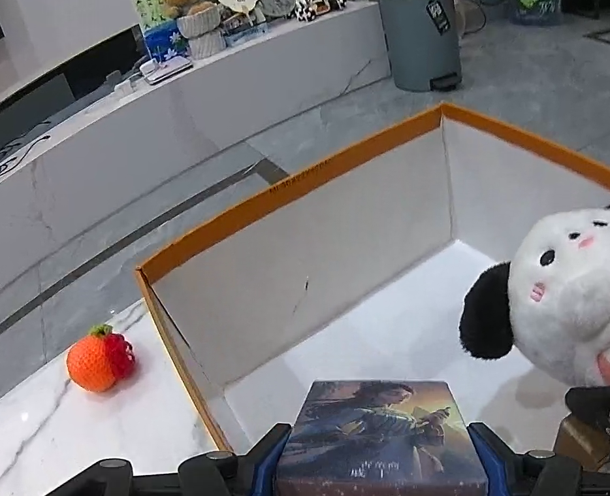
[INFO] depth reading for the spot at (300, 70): 5.3 feet
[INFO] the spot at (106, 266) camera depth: 4.2 feet
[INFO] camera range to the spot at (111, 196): 4.9 feet
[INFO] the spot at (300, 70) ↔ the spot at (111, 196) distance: 2.4 feet
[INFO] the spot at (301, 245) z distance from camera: 1.0 feet
